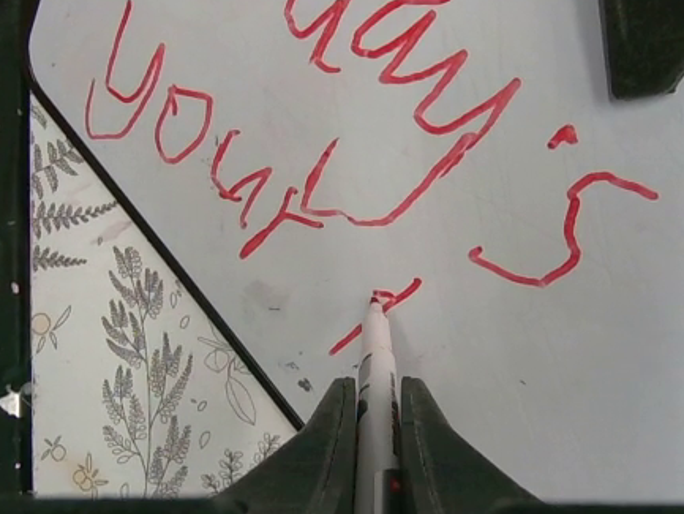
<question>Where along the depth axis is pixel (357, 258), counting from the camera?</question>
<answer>19.6 cm</answer>
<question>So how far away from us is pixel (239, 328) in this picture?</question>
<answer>24.5 cm</answer>
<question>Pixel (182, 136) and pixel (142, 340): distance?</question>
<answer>8.4 cm</answer>
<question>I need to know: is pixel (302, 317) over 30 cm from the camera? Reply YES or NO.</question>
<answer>NO</answer>
